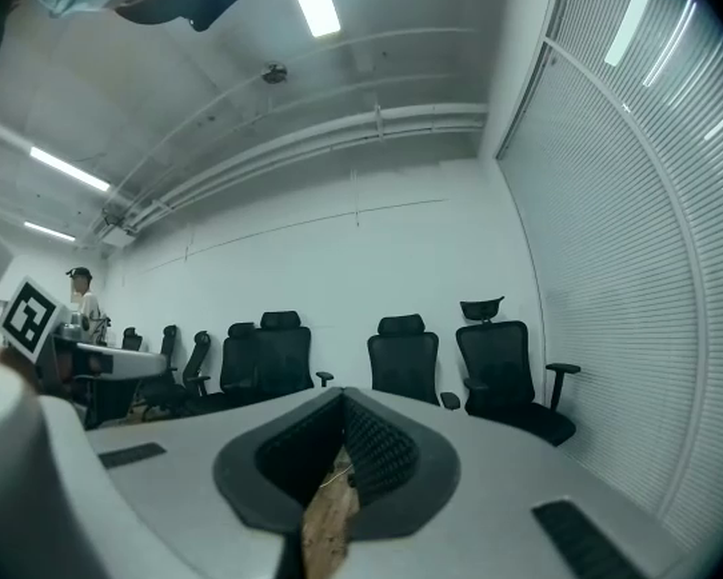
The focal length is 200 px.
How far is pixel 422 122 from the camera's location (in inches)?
56.64

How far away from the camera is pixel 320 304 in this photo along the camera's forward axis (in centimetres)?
176.5

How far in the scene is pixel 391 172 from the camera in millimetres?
1891

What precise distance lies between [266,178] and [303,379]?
7.724ft

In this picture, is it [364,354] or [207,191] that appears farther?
[207,191]

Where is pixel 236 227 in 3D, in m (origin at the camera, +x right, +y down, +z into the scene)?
(-1.486, -0.755, 2.115)

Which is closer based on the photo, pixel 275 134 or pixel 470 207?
pixel 470 207

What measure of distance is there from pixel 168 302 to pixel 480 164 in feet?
13.791

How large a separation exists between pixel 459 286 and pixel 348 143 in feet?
5.229

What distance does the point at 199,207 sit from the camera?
236.1cm

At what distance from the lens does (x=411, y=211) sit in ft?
5.819

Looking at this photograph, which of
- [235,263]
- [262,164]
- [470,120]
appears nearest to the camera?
[470,120]

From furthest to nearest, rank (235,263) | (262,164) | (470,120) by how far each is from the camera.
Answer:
(235,263)
(262,164)
(470,120)

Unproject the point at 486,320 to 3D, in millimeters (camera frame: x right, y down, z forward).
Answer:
(946, 233, 1399)

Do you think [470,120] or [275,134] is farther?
[275,134]

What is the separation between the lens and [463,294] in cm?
157.4

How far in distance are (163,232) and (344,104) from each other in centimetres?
343.6

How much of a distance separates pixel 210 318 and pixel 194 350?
0.417 metres

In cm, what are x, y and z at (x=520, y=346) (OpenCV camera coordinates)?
(108.0, 37.5, 115.2)

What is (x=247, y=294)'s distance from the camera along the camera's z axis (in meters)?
1.917

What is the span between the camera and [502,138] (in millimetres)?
1195

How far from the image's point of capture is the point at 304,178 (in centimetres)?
206.9

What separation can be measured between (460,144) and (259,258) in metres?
2.487
